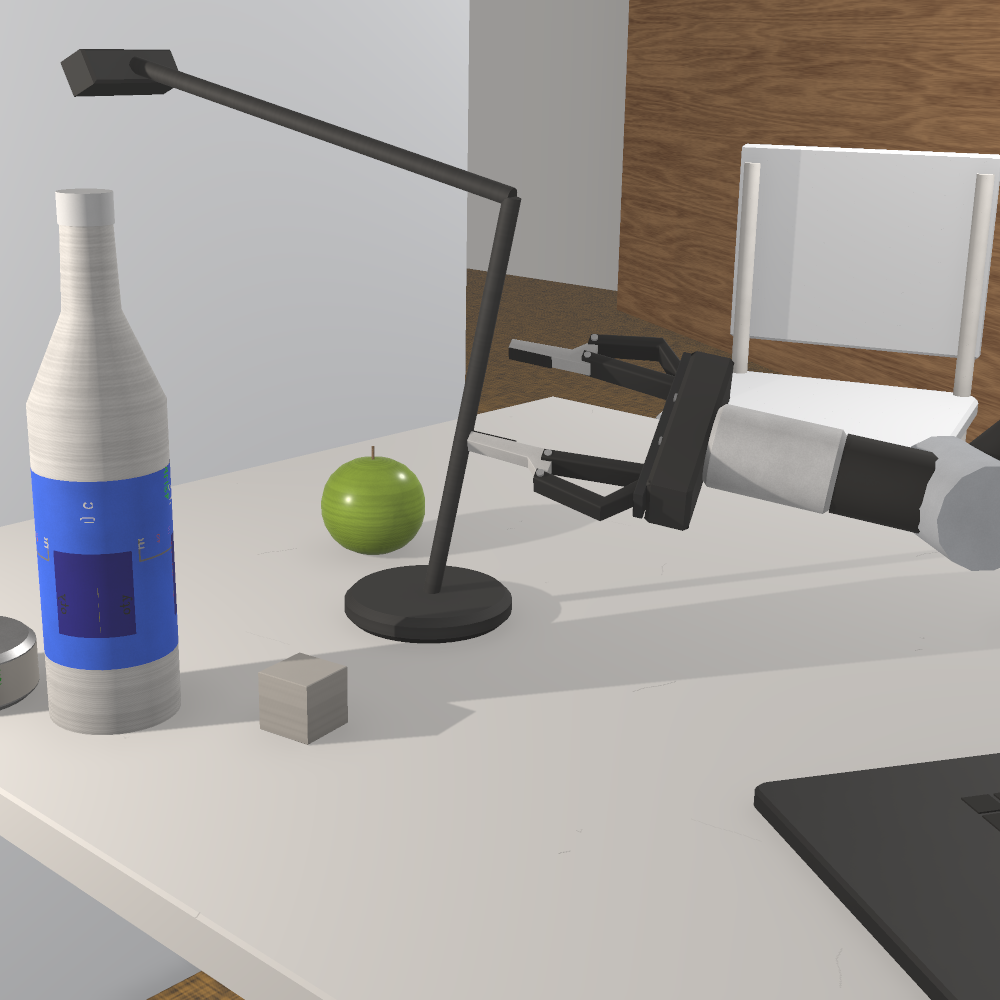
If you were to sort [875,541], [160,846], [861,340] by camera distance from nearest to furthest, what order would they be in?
[160,846] → [875,541] → [861,340]

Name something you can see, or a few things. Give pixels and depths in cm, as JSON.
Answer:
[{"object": "bottle", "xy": [102, 497], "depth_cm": 81.5}]

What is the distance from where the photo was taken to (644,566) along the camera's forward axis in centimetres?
114.9

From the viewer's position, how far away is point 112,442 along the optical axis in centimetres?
80.8

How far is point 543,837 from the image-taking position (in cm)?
75.3

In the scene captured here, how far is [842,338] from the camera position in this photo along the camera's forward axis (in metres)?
2.550

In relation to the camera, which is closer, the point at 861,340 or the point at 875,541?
the point at 875,541

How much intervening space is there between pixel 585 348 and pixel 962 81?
3.356m

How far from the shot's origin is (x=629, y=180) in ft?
19.009

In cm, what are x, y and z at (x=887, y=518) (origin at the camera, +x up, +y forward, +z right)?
(-1.0, 84.0, 21.7)

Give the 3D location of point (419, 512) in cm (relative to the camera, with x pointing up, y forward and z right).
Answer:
(-1.0, 114.7, -6.1)

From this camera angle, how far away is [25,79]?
1.309 m

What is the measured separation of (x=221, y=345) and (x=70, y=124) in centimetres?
27.3

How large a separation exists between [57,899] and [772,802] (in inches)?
38.84

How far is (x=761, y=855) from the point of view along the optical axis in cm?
74.0

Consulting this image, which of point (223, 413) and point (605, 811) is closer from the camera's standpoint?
point (605, 811)

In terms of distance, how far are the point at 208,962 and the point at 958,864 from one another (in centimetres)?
35.3

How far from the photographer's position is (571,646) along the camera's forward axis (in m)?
0.993
